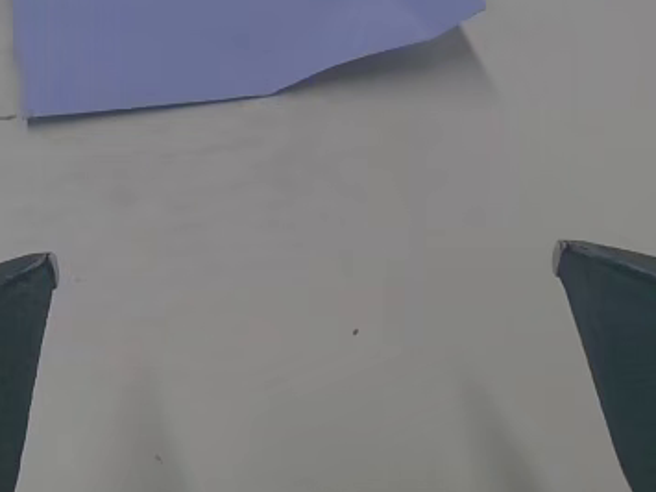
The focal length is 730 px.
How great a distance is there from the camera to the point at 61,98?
0.194 meters

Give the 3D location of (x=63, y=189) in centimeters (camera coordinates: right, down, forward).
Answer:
(-7.0, -1.5, 18.4)

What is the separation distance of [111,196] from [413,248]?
80mm

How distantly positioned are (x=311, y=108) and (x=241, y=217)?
43 mm

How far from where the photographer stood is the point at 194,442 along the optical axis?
0.528 feet

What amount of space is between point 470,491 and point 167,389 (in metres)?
0.071

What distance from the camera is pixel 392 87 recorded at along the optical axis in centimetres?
21.8

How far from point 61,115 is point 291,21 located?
0.077m

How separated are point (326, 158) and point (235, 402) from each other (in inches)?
2.88

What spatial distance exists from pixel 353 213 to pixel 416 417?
2.17 inches

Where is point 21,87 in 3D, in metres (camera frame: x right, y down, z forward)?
(-0.087, -0.045, 0.195)

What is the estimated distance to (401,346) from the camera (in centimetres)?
18.1

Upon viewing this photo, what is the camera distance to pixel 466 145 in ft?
0.701

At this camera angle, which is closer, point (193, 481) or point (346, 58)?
point (193, 481)

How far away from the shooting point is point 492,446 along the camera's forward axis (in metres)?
0.171

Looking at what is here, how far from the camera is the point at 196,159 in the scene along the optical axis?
0.643 feet

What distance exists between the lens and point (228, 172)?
0.196 metres

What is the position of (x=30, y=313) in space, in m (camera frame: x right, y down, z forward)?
(-0.039, 0.009, 0.091)

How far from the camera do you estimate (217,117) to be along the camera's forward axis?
20.4cm
